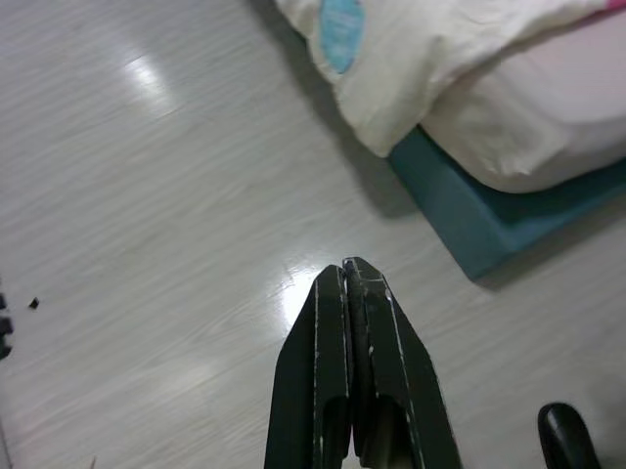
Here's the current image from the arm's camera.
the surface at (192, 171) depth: 0.861 m
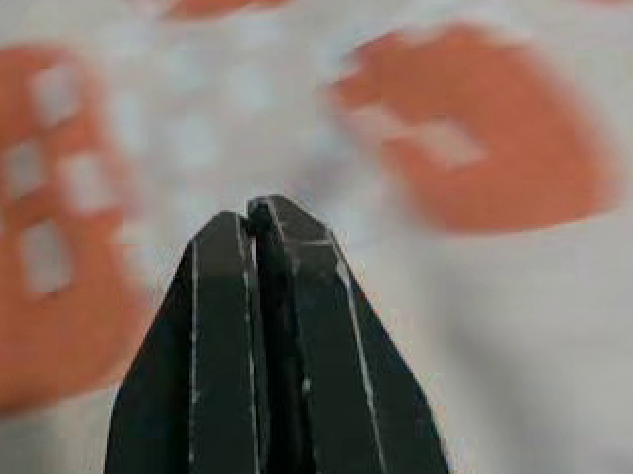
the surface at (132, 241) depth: 0.159 m
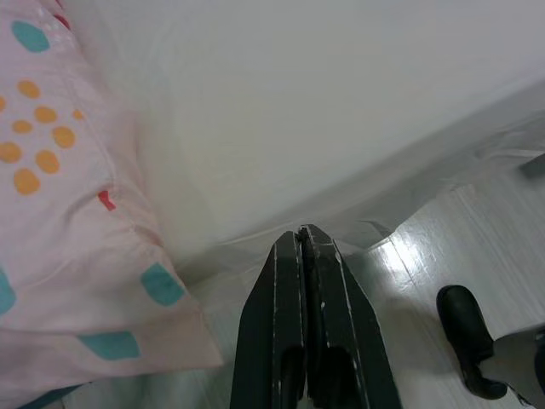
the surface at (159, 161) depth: 0.305 m
